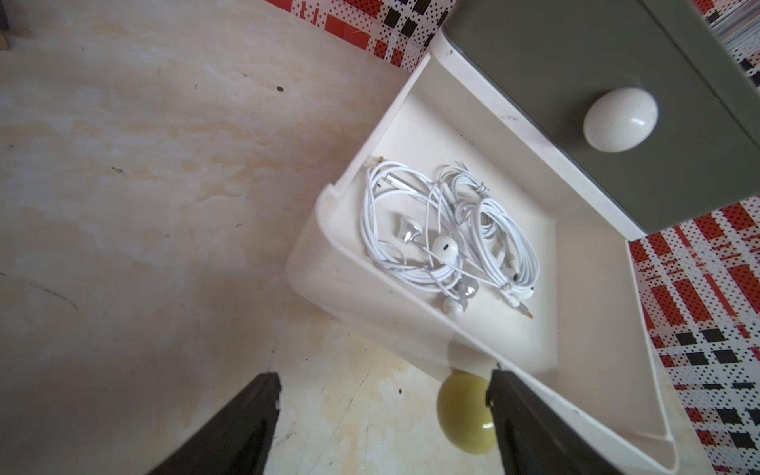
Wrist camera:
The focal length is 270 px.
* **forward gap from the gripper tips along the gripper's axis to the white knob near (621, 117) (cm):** 8
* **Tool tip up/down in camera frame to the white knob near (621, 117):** up
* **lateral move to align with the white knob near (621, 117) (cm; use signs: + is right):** 12
